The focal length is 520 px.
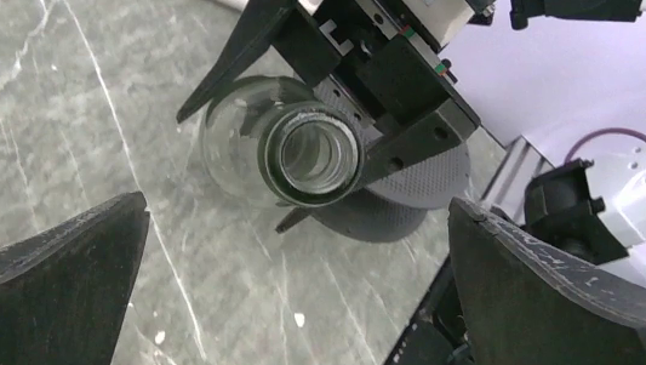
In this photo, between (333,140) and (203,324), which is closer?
(333,140)

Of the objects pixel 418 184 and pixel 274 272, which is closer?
pixel 274 272

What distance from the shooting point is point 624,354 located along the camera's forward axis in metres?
0.066

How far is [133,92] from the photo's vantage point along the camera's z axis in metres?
0.430

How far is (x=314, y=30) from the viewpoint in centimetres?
28.6

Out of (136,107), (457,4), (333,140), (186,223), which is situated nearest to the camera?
(333,140)

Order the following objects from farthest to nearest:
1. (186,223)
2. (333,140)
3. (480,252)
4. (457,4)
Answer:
(186,223) > (457,4) > (333,140) > (480,252)

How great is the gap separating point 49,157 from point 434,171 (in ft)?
1.032

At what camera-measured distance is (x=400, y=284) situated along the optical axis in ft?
1.558

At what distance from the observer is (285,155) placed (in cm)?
15.3

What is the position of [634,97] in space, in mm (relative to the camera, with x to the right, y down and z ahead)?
(393, -107, 654)

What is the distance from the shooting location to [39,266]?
3.67 inches

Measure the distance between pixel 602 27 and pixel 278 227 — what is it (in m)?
0.494

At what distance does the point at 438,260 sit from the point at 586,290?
0.443 meters

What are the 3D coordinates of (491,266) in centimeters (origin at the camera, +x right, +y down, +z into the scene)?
(3.6, 1.8, 11.4)

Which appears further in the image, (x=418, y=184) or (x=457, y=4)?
(x=418, y=184)

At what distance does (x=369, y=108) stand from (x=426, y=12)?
89 mm

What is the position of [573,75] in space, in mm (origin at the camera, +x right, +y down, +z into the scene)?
(328, -140, 676)

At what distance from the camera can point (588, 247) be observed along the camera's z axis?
1.392 feet

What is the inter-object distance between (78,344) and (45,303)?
1.8 cm

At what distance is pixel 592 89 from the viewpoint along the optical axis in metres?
0.673

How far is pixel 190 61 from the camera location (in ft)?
1.584

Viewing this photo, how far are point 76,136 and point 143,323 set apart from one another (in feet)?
0.482
